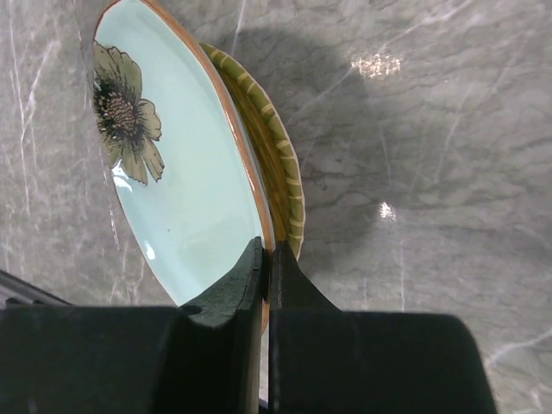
Q1. Judge whether point (290, 300) lies more than 10 centimetres away from the camera.
[a] Yes
[b] No
A1. [b]

Q2. Let me know the depth of point (130, 275).
[a] 35.4 centimetres
[b] 73.3 centimetres
A2. [a]

Q3. Depth of point (94, 325) from the viewer?
[a] 3.3 centimetres
[b] 1.6 centimetres
A3. [a]

Q4. how far between point (15, 173) and point (130, 275)
[a] 94.4 centimetres
[b] 47.1 centimetres
[c] 23.5 centimetres
[d] 11.8 centimetres
A4. [c]

Q5. Can you see whether point (453, 107) or point (15, 173) is farther from the camera?
[a] point (453, 107)
[b] point (15, 173)
A5. [b]

Q6. Roughly how far is point (453, 107) from point (466, 201) in the actual scene?
[a] 2.6 centimetres
[b] 4.7 centimetres
A6. [b]

Q7. Could you estimate how far point (497, 151) is from the camera?
[a] 15.8 centimetres
[b] 5.7 centimetres
[c] 9.5 centimetres
[d] 3.4 centimetres
A7. [a]

